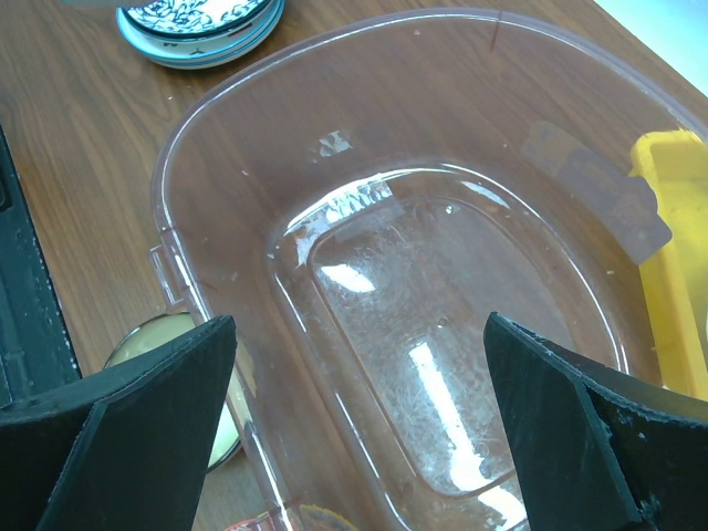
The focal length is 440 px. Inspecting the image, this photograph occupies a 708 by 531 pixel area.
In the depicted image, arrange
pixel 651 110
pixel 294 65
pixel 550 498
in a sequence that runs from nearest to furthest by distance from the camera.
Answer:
1. pixel 550 498
2. pixel 651 110
3. pixel 294 65

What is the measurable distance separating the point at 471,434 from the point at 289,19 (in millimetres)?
528

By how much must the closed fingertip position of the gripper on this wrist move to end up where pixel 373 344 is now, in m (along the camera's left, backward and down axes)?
(-0.011, -0.247, 0.048)

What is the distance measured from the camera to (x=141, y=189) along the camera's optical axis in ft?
1.561

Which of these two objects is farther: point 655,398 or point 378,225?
point 378,225

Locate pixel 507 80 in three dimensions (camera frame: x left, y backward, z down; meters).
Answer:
(-0.116, -0.348, -0.155)

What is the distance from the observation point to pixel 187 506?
0.109 metres

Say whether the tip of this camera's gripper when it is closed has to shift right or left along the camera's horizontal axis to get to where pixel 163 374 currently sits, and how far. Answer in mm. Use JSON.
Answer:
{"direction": "left", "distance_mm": 43}

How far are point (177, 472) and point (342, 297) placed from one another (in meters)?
0.312

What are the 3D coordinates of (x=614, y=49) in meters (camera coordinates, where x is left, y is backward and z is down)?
(-0.291, -0.497, -0.258)

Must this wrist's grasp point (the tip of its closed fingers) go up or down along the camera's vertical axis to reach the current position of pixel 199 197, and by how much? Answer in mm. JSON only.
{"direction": "up", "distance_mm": 73}

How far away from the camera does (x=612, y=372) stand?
94 millimetres

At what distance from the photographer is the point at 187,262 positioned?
27.0cm

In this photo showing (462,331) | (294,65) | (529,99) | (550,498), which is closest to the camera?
(550,498)

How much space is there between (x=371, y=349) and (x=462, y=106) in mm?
232

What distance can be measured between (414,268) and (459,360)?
0.095 meters

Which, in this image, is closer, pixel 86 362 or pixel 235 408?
pixel 235 408

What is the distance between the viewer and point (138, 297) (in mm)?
431

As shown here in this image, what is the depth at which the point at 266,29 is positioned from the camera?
0.512 metres

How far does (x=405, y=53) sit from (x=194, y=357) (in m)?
0.310

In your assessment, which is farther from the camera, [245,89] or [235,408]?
[245,89]

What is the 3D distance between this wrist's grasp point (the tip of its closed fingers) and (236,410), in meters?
0.123

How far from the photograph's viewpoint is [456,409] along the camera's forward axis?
1.219ft

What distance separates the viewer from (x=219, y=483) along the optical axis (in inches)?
14.40

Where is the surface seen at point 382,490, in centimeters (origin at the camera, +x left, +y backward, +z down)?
(-1.6, -35.4, 17.9)

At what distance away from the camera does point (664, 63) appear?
0.486 m

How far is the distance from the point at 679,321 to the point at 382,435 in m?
0.248
